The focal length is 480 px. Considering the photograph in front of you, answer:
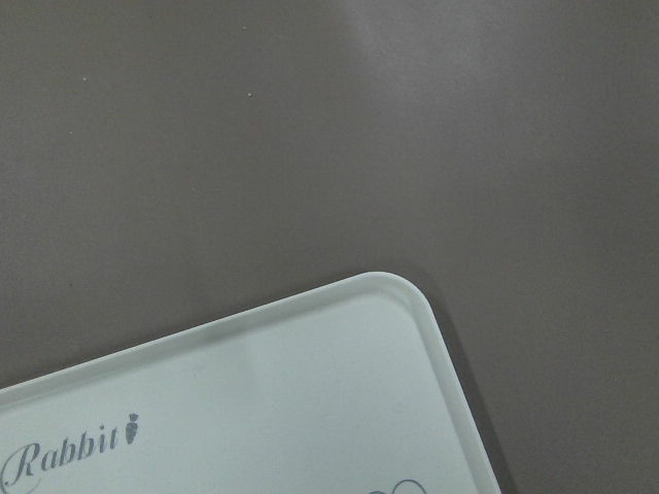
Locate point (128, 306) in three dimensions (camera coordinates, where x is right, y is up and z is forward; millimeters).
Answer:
(-130, -36, 309)

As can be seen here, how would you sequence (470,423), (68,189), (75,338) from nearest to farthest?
(470,423) < (75,338) < (68,189)

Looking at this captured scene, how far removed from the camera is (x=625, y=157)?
0.326 m

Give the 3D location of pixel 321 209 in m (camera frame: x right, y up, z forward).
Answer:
(-0.006, 0.027, 0.323)

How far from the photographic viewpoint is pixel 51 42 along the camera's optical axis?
36.1cm

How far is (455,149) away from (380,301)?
0.389 feet

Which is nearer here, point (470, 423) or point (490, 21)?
point (470, 423)

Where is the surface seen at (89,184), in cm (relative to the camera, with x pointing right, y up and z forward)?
(-16.7, 4.5, 33.1)

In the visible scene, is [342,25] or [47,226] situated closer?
[47,226]

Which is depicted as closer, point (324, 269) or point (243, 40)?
point (324, 269)

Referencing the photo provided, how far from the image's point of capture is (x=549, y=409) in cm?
28.7

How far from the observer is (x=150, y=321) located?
1.006 ft

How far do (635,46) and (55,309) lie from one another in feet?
1.456

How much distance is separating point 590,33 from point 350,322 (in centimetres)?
27.6

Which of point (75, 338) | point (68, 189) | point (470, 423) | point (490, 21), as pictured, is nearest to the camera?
point (470, 423)

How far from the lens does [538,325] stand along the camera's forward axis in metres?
0.299

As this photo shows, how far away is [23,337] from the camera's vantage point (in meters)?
0.306

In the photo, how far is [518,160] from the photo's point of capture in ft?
1.075

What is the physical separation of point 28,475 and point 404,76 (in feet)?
1.164

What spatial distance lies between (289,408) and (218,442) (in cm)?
4.6

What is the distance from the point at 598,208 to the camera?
317mm

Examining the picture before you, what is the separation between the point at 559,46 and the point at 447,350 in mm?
237

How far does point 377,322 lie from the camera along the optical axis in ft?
0.989
